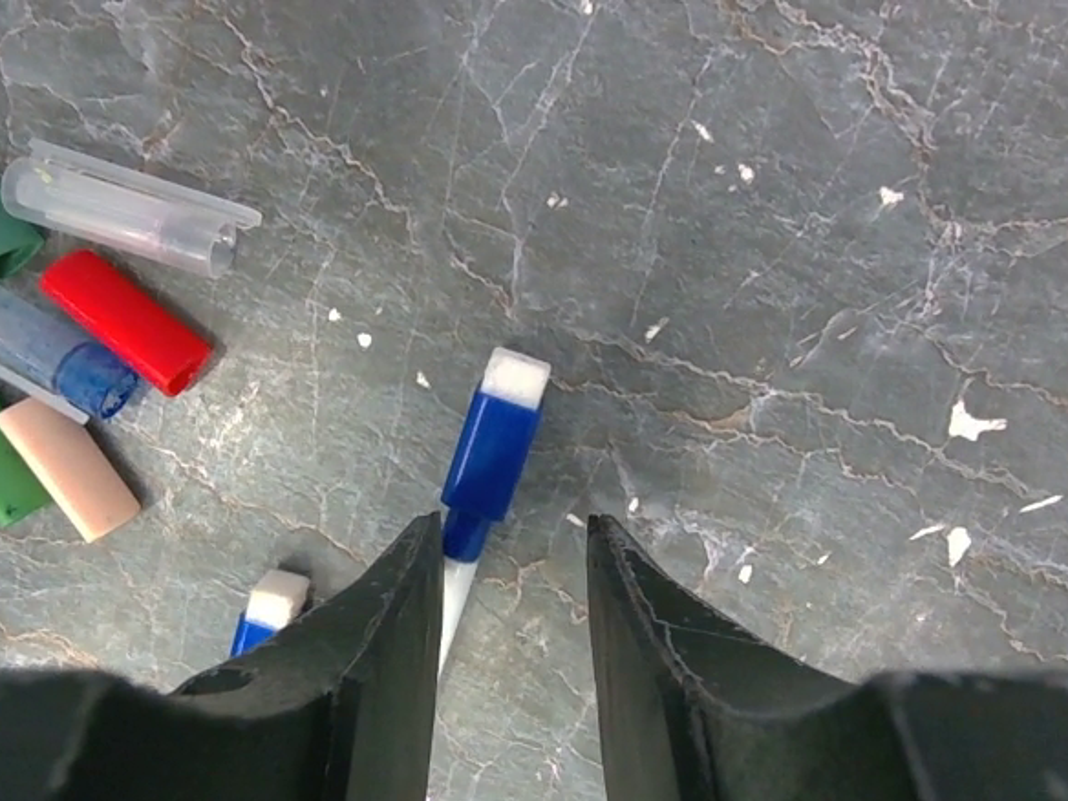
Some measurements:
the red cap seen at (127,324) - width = 0.013 metres
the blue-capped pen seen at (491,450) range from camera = 0.148 metres
